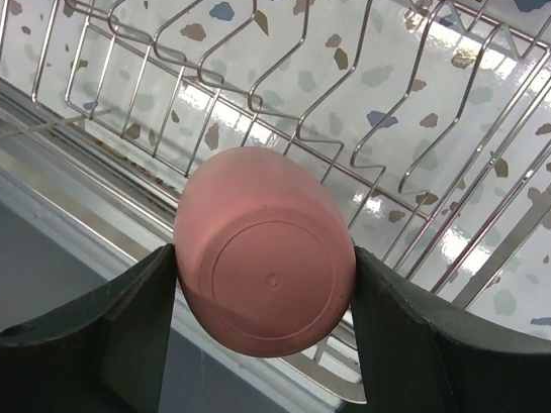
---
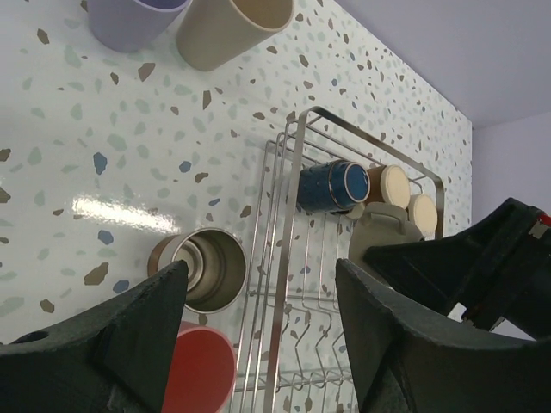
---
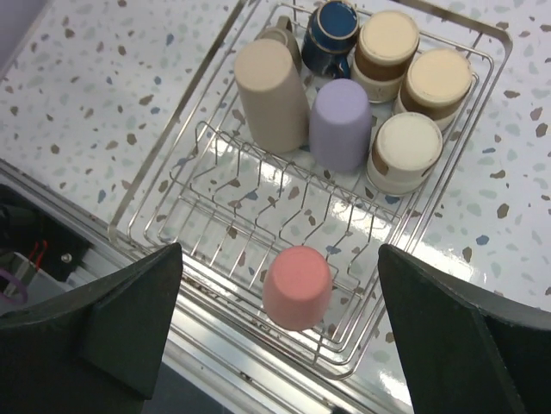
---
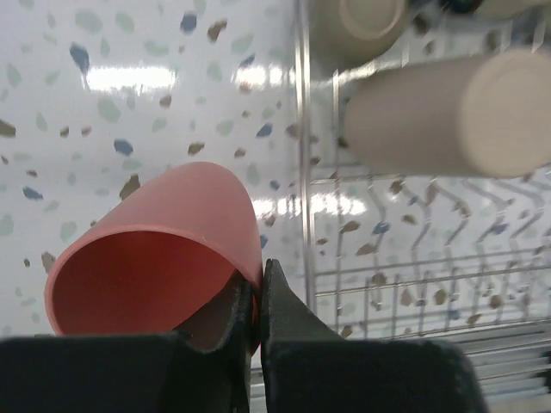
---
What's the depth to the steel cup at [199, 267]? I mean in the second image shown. approximately 38.1 cm
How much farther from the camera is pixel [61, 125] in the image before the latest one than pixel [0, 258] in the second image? 27.5 cm
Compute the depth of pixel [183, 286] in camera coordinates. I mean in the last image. approximately 17.0 cm
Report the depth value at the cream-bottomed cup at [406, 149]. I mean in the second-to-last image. approximately 34.1 cm
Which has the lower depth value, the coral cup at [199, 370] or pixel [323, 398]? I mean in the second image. the coral cup at [199, 370]
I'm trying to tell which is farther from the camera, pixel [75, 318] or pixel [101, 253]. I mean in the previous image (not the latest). pixel [101, 253]
